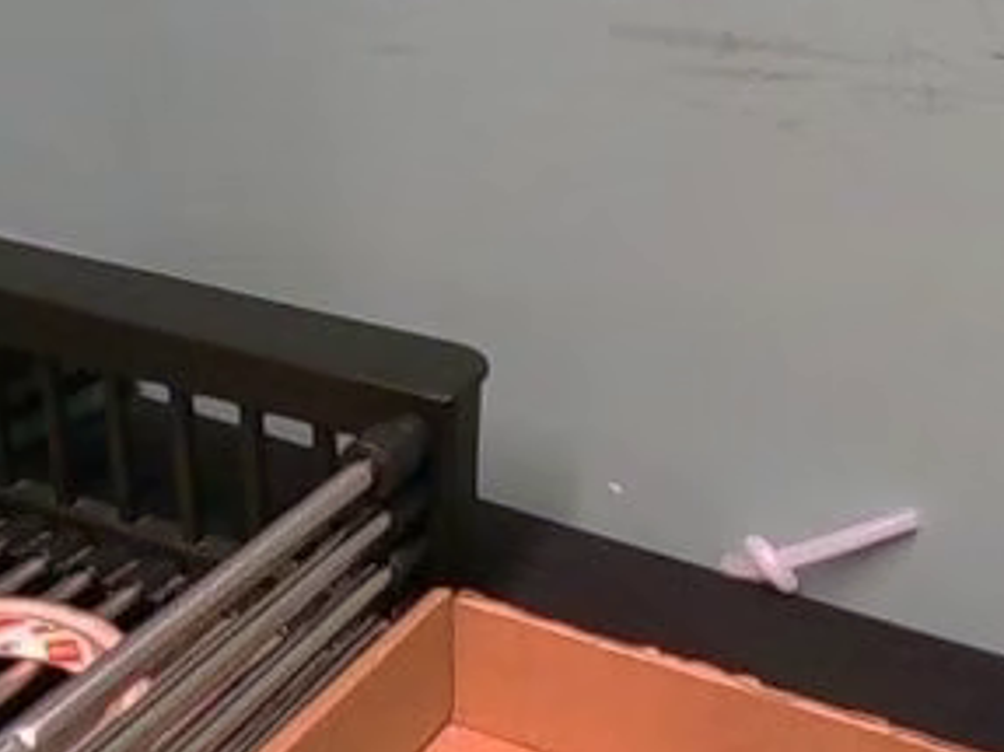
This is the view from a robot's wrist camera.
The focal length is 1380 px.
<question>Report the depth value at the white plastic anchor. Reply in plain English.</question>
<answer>Looks like 43.5 centimeters.</answer>
